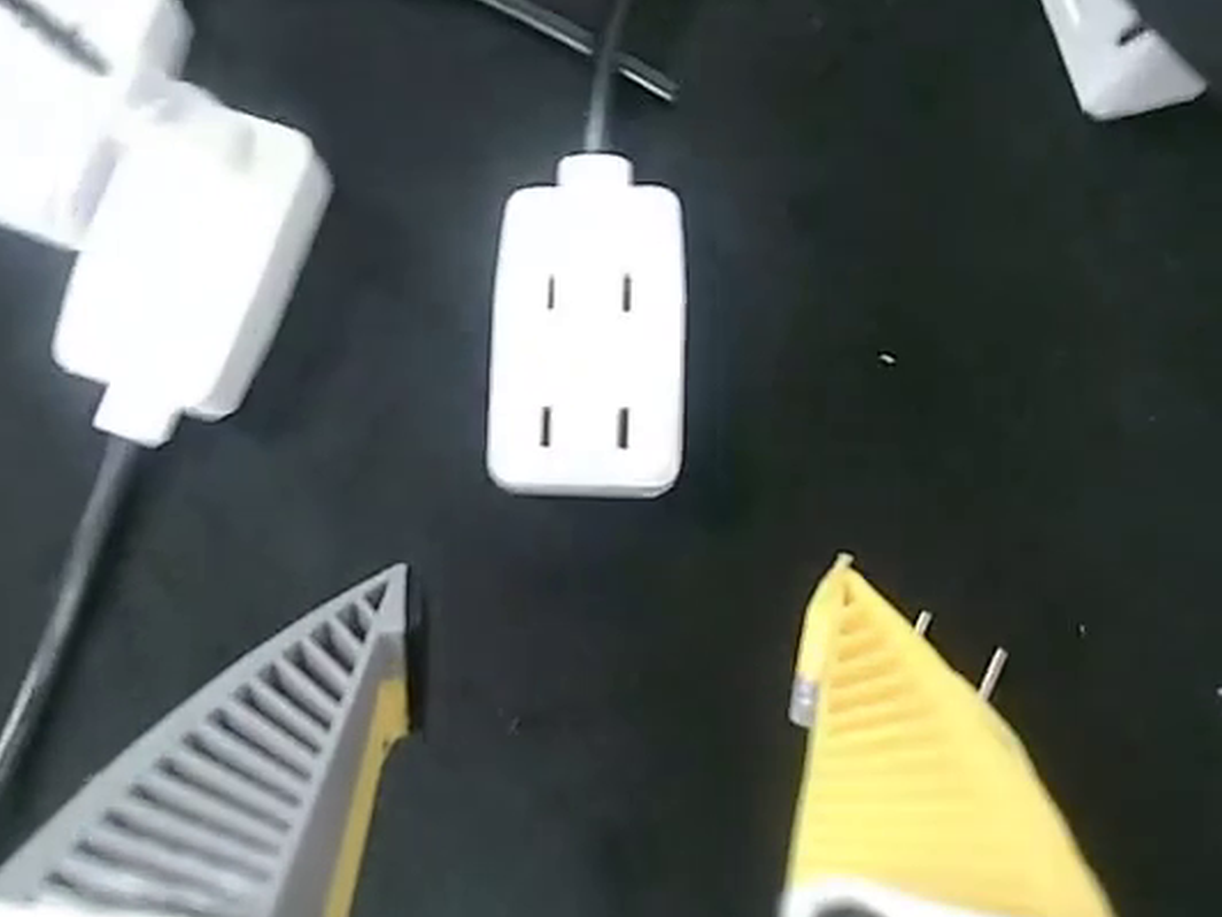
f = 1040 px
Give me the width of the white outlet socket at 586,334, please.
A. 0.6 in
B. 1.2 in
B
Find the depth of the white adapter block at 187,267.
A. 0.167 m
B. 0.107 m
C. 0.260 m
A
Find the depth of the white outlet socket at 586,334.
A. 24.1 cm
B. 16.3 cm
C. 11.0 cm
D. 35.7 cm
B
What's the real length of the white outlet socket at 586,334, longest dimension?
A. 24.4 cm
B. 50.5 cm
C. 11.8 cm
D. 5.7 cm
D
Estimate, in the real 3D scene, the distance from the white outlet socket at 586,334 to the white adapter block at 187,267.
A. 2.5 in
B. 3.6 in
A
